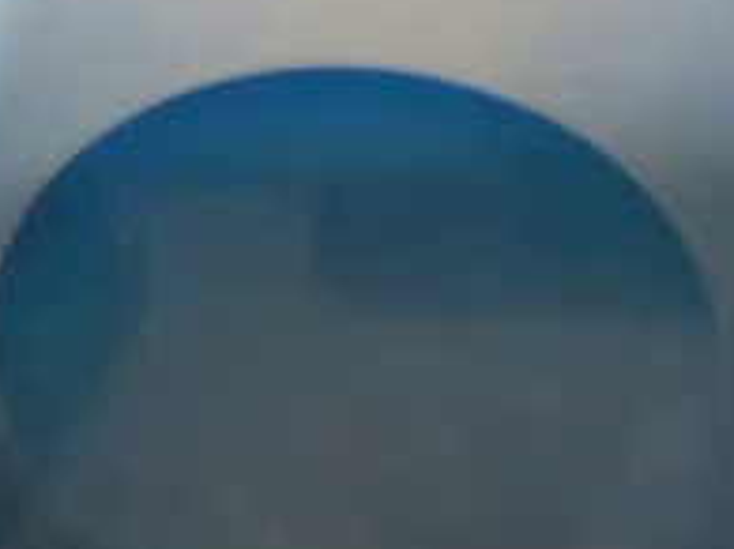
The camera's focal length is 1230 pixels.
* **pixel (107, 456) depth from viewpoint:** 3.2in.
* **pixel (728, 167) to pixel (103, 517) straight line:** 1.8in.
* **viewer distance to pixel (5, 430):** 3.2in.
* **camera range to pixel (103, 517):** 3.3in.
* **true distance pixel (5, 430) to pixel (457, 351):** 1.2in.
